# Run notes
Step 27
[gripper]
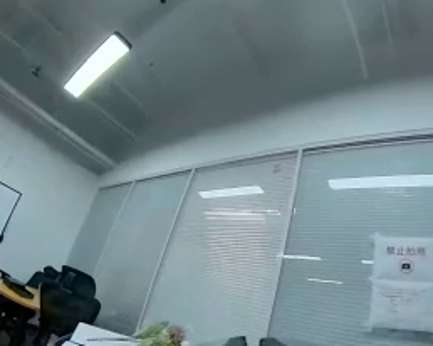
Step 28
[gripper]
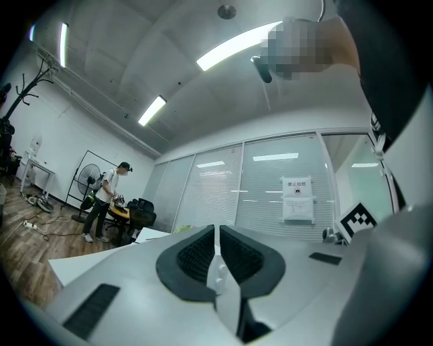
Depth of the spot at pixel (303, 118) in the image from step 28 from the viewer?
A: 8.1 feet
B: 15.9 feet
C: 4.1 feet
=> C
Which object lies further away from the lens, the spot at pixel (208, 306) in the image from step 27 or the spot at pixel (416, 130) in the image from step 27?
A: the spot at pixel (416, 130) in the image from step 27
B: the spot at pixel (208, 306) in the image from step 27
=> B
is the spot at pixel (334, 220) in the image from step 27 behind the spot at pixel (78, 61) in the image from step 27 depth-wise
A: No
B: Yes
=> A
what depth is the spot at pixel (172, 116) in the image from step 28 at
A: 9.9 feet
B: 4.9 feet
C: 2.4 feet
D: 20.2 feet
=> A
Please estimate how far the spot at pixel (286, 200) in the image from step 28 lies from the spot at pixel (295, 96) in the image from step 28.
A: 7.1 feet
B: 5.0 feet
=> A
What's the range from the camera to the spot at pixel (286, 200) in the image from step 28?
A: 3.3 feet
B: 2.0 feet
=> A
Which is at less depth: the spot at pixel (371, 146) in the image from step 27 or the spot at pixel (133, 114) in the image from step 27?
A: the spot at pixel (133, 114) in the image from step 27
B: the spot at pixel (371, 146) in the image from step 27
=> B
